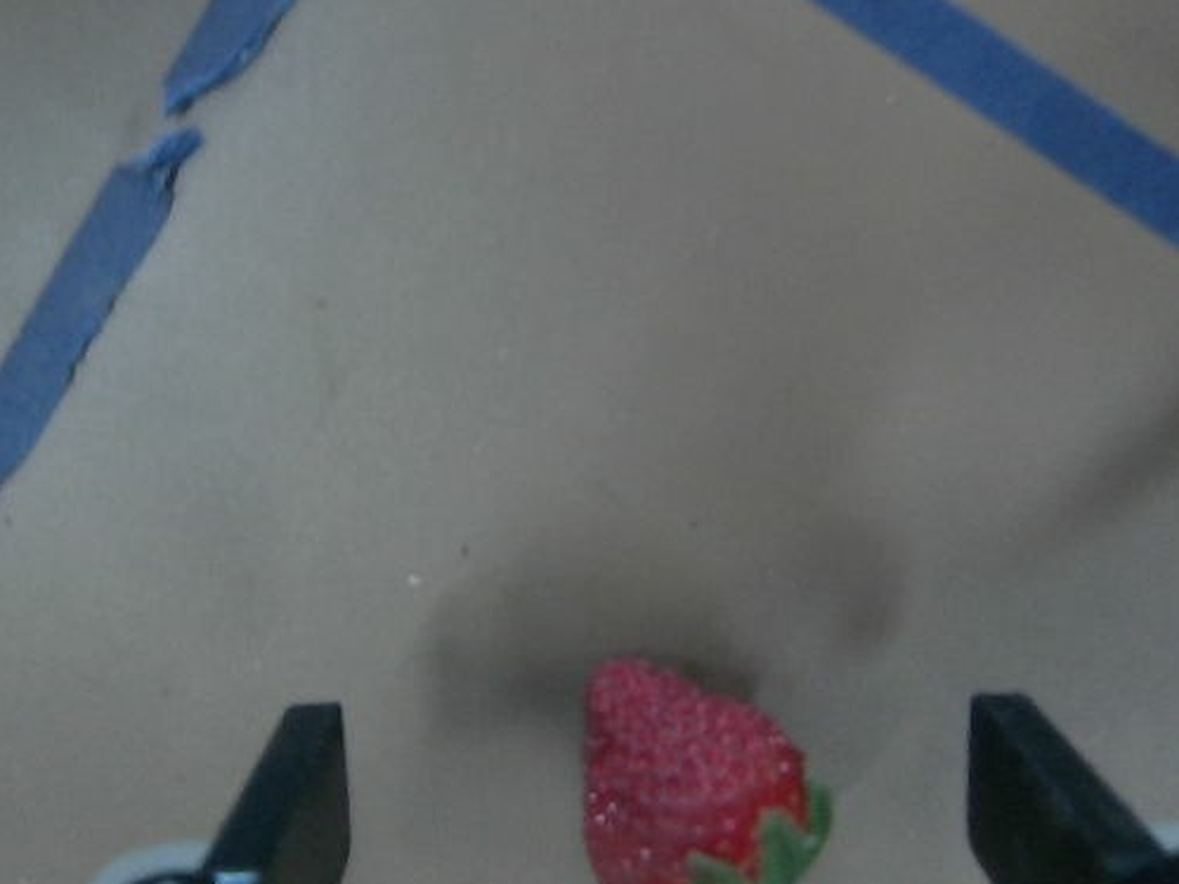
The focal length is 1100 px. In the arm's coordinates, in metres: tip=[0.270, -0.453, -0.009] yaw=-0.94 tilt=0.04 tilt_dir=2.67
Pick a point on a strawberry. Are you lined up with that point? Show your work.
Strawberry: at (702, 807)
Spot straight below the gripper: (651, 731)
Error right in the picture ~ 0.006 m
Error up in the picture ~ 0.001 m
Picture right, in the arm's axes = (cos(yaw), sin(yaw)) = (cos(-0.94), sin(-0.94)) = (0.590, -0.808)
Picture up, in the arm's axes = (-sin(yaw), cos(yaw)) = (0.808, 0.590)
Move = error right * picture right + error up * picture up = 0.006 * (0.590, -0.808) + 0.001 * (0.808, 0.590) = (0.004, -0.004) m
New position = tip + move = (0.270, -0.453) + (0.004, -0.004) = (0.274, -0.457) m
Length of the move = sqrt(0.004**2 + (-0.004)**2) = 0.006 m
Lined up (within 0.02 m)? 0.006 < 0.02, so yes
